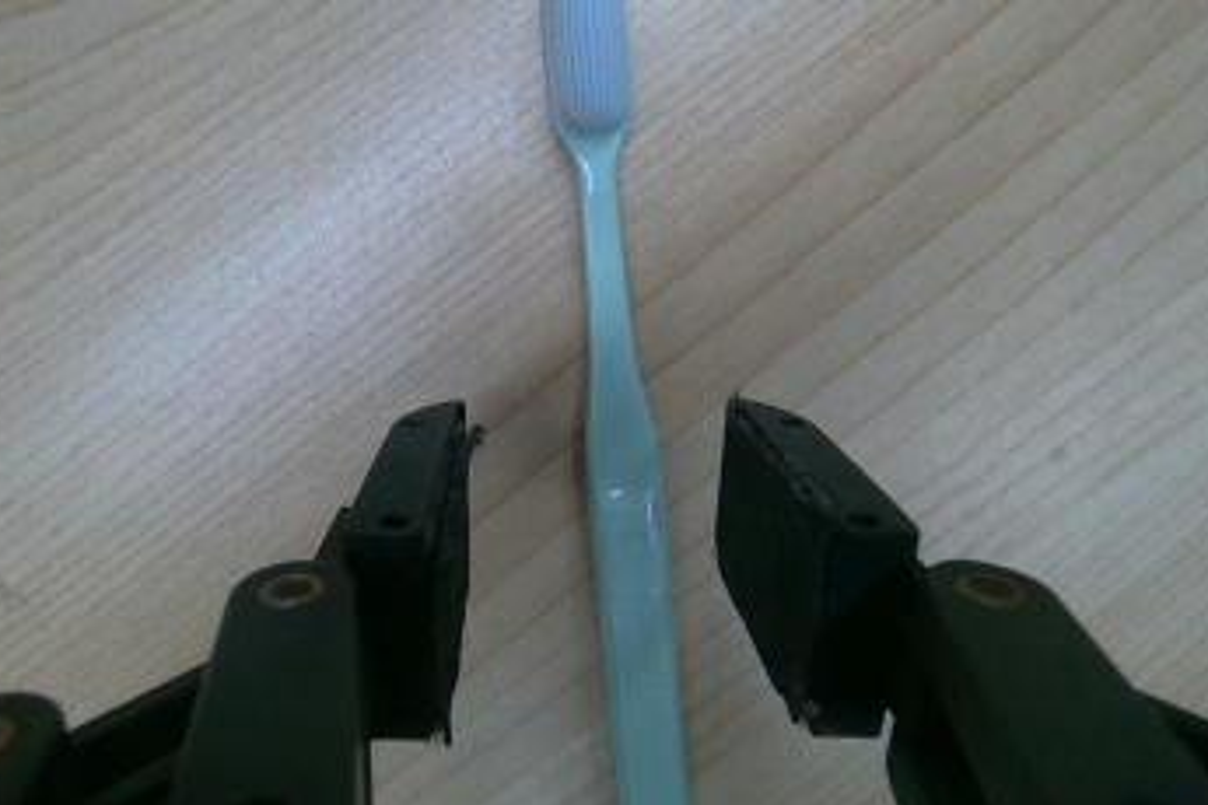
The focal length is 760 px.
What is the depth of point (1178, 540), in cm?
13.5
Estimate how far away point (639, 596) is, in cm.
13.2
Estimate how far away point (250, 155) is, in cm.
12.2
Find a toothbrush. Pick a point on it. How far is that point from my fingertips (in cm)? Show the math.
Where the fingertips would meet: pixel (583, 470), depth ≈ 11.4 cm
Toothbrush: pixel (586, 68), depth ≈ 10.9 cm
Forward = object depth - fingertip depth = 10.9 - 11.4 = -0.5 cm
Right of the fingertips ≈ 0.0 cm
Down from the fingertips ≈ -5.8 cm
Total distance = sqrt(forward^2 + right^2 + down^2) = sqrt((-0.5)^2 + 0.0^2 + (-5.8)^2) = 5.8 cm
